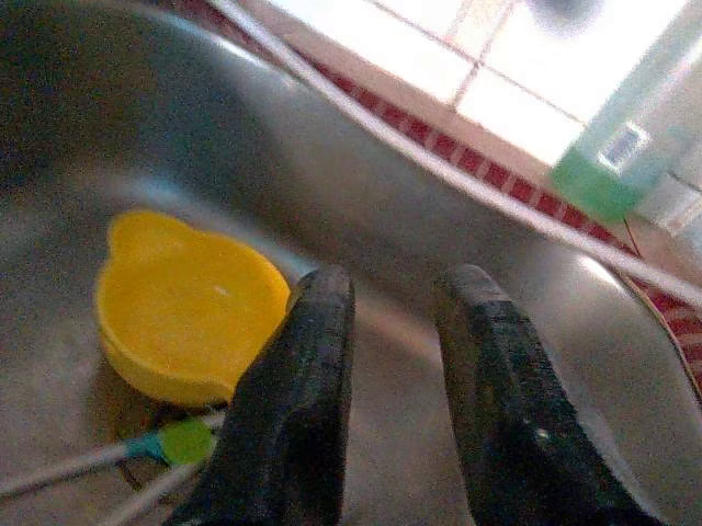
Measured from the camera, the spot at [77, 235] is 285 mm away.
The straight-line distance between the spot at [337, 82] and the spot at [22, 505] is 283 mm.
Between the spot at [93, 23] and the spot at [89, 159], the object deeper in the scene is the spot at [89, 159].
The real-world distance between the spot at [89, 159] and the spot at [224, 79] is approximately 105 mm.
